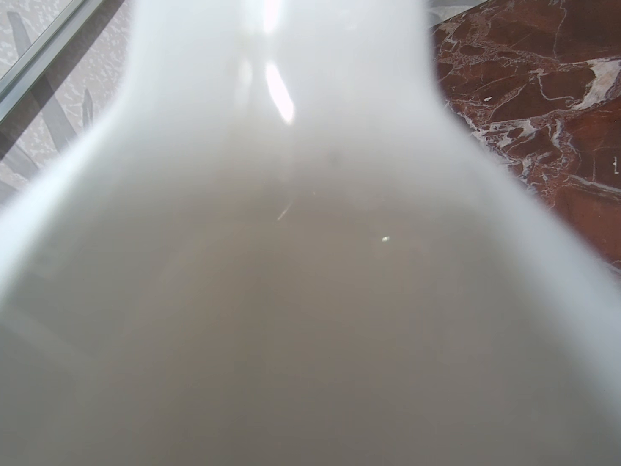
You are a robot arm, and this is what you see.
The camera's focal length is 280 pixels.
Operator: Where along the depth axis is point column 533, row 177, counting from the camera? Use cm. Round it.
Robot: 32 cm.
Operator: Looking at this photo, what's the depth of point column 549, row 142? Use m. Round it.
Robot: 0.33 m.
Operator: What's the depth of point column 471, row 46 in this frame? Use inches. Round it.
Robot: 18 in.
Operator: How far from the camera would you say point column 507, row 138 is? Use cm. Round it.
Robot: 35 cm.
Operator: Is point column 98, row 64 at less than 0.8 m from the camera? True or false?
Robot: True.
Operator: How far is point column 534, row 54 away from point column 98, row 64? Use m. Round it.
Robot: 0.70 m.
